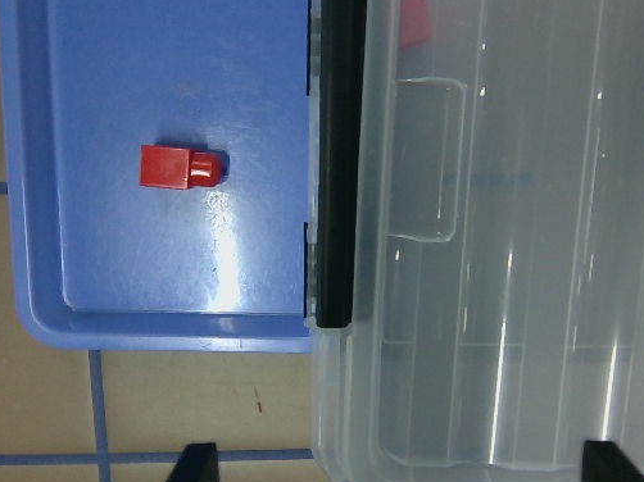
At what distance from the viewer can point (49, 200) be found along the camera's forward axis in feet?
1.597

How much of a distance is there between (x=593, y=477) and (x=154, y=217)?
41.7cm

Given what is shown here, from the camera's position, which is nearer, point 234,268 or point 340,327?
point 340,327

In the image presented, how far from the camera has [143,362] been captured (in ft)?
1.684

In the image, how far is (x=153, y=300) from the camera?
1.658 ft

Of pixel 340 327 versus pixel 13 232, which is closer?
pixel 340 327

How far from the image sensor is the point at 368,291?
1.060 feet

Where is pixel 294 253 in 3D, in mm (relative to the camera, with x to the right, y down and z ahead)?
(-23, 10, 494)

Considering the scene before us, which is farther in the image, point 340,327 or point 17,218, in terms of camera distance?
point 17,218

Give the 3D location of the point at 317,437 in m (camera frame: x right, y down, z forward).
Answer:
(-0.002, 0.112, 0.341)

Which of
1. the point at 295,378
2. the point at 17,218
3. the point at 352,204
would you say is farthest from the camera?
the point at 295,378

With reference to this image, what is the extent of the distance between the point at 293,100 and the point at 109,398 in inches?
11.65

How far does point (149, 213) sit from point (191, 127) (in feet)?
0.257

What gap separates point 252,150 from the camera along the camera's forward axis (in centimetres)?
48.2

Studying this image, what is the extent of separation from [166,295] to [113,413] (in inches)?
4.53

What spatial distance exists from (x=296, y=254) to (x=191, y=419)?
17.2 cm

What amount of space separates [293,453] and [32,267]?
0.864ft

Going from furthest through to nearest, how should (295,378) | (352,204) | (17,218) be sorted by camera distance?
(295,378), (17,218), (352,204)

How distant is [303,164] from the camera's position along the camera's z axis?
1.580ft

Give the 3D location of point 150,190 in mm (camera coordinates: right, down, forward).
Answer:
(-139, -41, 491)

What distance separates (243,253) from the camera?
496 mm

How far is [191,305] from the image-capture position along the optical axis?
1.658 feet

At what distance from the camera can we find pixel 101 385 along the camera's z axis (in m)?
0.519
